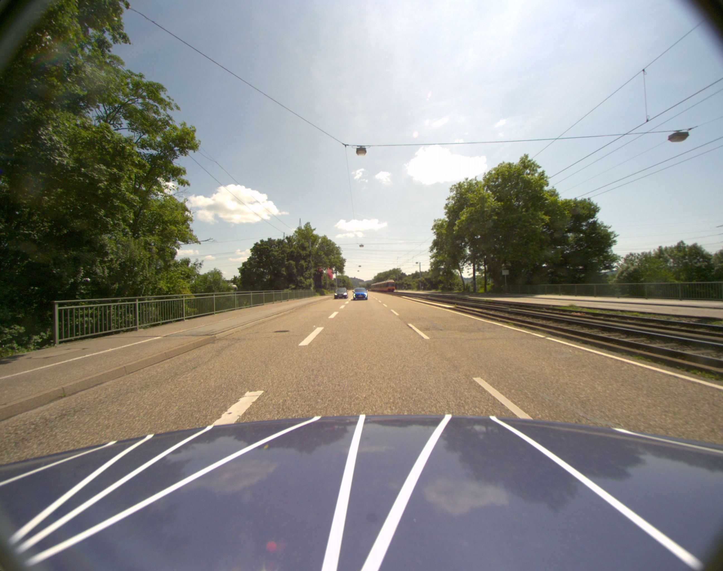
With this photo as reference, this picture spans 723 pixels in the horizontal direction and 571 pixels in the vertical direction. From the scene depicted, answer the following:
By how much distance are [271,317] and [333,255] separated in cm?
4326

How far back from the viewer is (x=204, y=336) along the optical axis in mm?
8519

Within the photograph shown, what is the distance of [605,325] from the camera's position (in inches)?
383

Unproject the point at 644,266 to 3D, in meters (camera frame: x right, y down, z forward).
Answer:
(57.72, -4.52, 52.12)

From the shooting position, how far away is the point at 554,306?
17790 mm

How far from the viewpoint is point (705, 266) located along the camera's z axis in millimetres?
51145

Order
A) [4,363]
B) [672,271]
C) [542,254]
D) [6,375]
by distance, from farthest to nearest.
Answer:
[672,271] > [542,254] > [4,363] > [6,375]

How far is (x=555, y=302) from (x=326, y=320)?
2171cm

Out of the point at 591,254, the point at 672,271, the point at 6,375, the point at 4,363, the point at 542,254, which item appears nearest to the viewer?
the point at 6,375

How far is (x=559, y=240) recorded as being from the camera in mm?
38864

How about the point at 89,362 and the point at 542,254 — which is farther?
the point at 542,254

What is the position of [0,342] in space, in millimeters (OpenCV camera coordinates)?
(-8691, 1297, 6092)

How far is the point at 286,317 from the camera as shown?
14.4 metres

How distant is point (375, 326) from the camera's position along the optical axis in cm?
1062

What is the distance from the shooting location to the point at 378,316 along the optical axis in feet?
47.1

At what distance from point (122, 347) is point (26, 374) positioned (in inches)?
86.9

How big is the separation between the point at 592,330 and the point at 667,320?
382cm

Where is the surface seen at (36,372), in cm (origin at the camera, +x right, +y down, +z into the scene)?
(-669, 172, 521)

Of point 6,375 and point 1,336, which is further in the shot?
point 1,336

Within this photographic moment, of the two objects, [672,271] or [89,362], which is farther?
[672,271]

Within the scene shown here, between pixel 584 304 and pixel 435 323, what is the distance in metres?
16.0

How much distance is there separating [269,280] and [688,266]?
85102mm

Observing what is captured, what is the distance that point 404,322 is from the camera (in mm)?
11411
